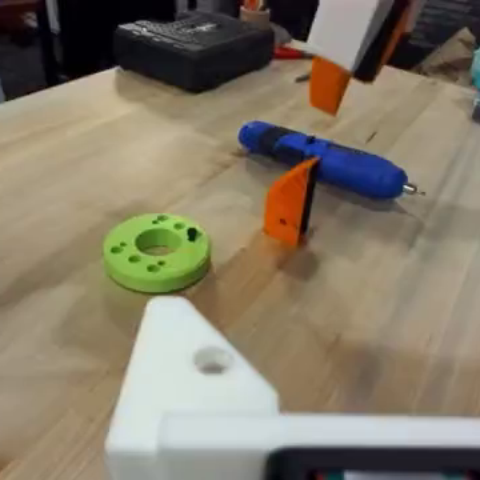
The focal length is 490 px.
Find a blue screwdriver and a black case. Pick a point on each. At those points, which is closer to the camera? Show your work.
Blue screwdriver: pixel (362, 172), depth ~ 52.2 cm
Black case: pixel (198, 51), depth ~ 69.6 cm
Comparison: 52.2 < 69.6
Closer: blue screwdriver
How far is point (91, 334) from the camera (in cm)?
35.0
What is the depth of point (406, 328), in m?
0.393
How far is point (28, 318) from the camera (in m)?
0.356
